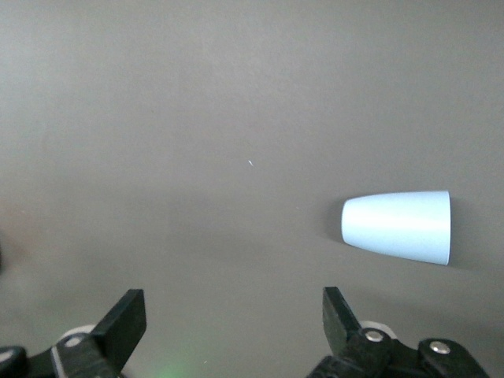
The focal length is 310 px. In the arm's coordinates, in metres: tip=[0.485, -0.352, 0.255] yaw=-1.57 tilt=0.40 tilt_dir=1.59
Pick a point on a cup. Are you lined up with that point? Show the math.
Cup: at (398, 227)
Where the gripper would land: (325, 220)
Offset right in the picture ≈ 0.087 m
Offset up in the picture ≈ 0.009 m (as if seen from straight overhead; perspective puts the point's pixel below the landing spot)
Picture right, in the arm's axes = (cos(yaw), sin(yaw)) = (cos(-1.57), sin(-1.57)) = (0.001, -1.000)
Picture up, in the arm's axes = (-sin(yaw), cos(yaw)) = (1.000, 0.001)
Move = offset right × picture right + offset up × picture up = 0.087 × (0.001, -1.000) + 0.009 × (1.000, 0.001) = (0.009, -0.087) m
Target = tip + move = (0.485, -0.352) + (0.009, -0.087) = (0.494, -0.439) m
Distance to move = √(0.009² + (-0.087)²) = 0.087 m
Lined up (within 0.02 m)? 0.087 ≥ 0.02, so no
